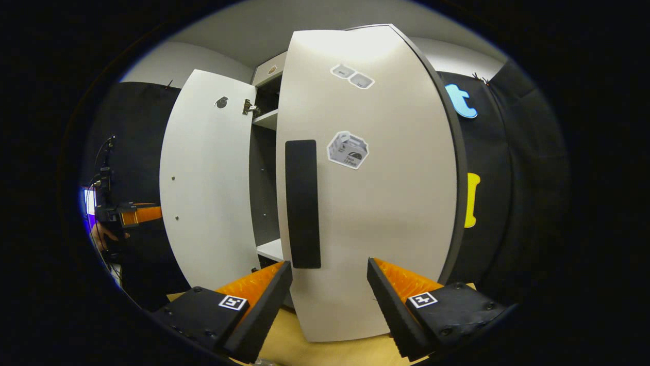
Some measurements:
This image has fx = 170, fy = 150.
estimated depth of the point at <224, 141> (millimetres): 365
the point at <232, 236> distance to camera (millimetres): 372
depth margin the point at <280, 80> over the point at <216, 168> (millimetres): 77
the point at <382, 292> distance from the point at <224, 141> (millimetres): 466
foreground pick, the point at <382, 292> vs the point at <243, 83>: point at <382, 292>
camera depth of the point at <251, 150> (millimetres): 449
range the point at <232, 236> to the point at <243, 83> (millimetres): 529
